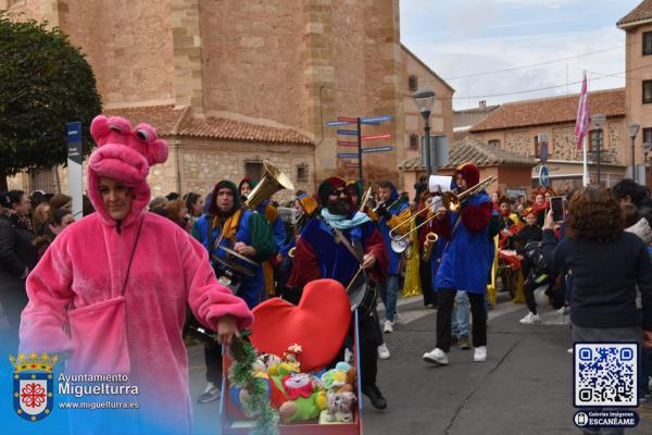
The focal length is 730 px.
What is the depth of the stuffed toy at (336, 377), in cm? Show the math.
Opposite edges: (323, 387), (352, 366)
Actual size ≈ 22.6 cm
Size in pixels = √((352 − 323)² + (387 − 366)²) = 36 px
Distance = focal length × actual size ÷ size in pixels = 730 × 22.6 ÷ 36 = 458.3 cm
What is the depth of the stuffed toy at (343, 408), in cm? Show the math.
Opposite edges: (341, 391), (341, 422)
Actual size ≈ 18.8 cm
Size in pixels = 422 − 391 = 31 px
Distance = focal length × actual size ÷ size in pixels = 730 × 18.8 ÷ 31 = 442.7 cm
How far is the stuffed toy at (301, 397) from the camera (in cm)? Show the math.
Opposite edges: (301, 372), (301, 421)
Actual size ≈ 30.1 cm
Size in pixels = 421 − 372 = 49 px
Distance = focal length × actual size ÷ size in pixels = 730 × 30.1 ÷ 49 = 448.4 cm
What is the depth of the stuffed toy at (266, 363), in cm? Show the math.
Opposite edges: (255, 362), (281, 362)
Actual size ≈ 16.3 cm
Size in pixels = 281 − 255 = 26 px
Distance = focal length × actual size ÷ size in pixels = 730 × 16.3 ÷ 26 = 457.7 cm
